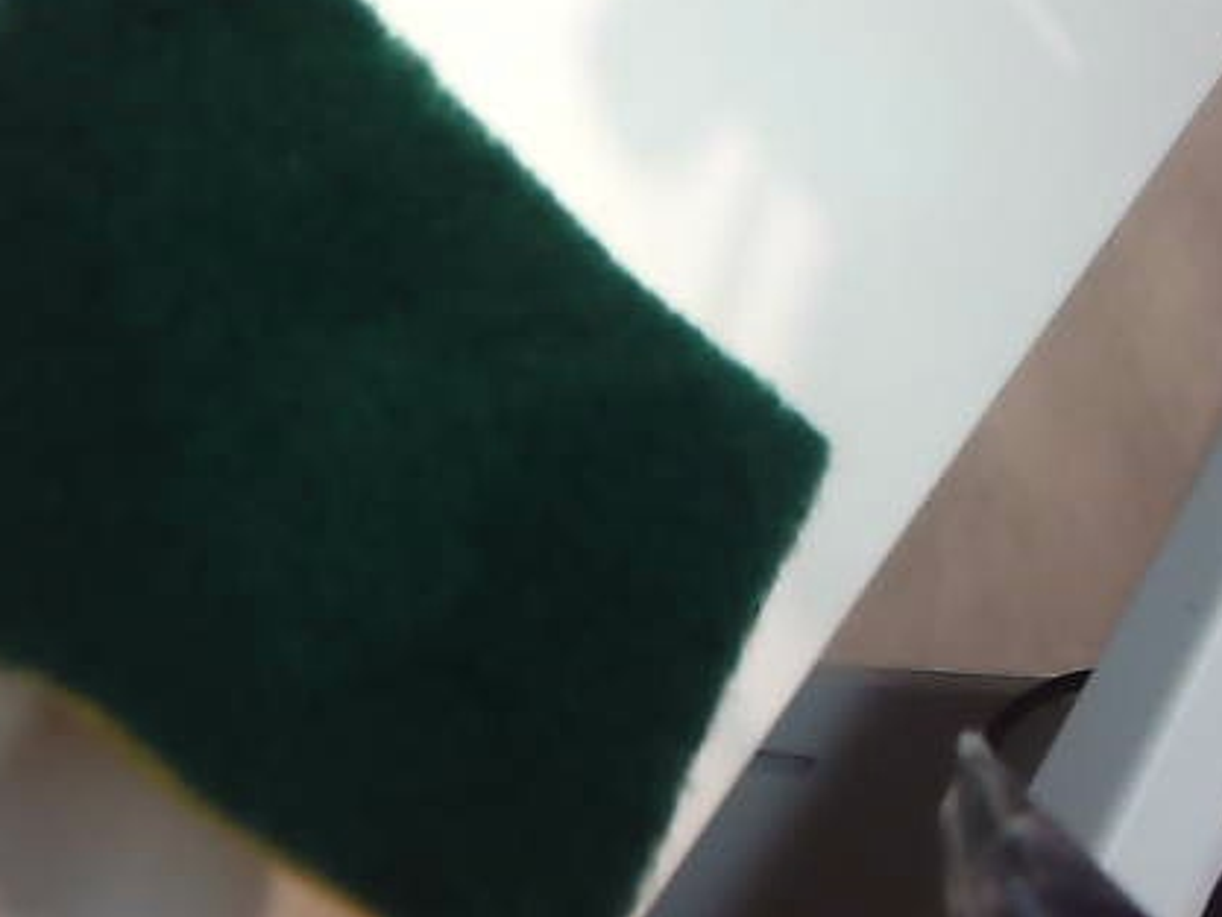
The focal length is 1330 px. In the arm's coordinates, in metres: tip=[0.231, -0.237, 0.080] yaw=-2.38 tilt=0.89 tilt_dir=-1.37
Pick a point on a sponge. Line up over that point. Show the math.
Sponge: pixel (174, 367)
Spot straight below the gripper: (287, 753)
Error right in the picture ~ -0.013 m
Error up in the picture ~ 0.032 m
Picture right, in the arm's axes = (cos(yaw), sin(yaw)) = (cos(-2.38), sin(-2.38)) = (-0.724, -0.690)
Picture up, in the arm's axes = (-sin(yaw), cos(yaw)) = (0.690, -0.724)
Move = error right * picture right + error up * picture up = -0.013 * (-0.724, -0.690) + 0.032 * (0.690, -0.724) = (0.031, -0.014) m
New position = tip + move = (0.231, -0.237) + (0.031, -0.014) = (0.262, -0.251) m
Length of the move = sqrt(0.031**2 + (-0.014)**2) = 0.034 m
Lined up before the move (within 0.02 m)? 0.034 >= 0.02, so no
